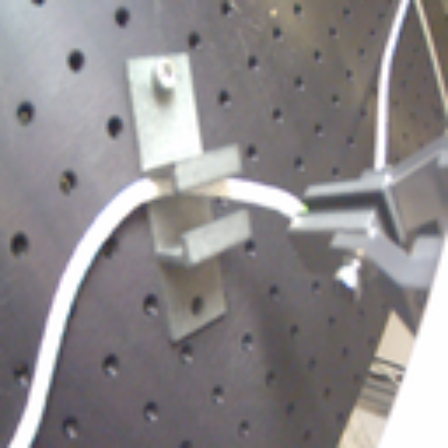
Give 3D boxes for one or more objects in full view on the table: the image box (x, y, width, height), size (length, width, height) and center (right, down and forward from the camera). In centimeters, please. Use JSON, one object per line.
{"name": "metal bracket", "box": [130, 56, 122, 287], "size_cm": [8.7, 2.9, 2.9], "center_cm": [-1.2, -0.9, 14.0]}

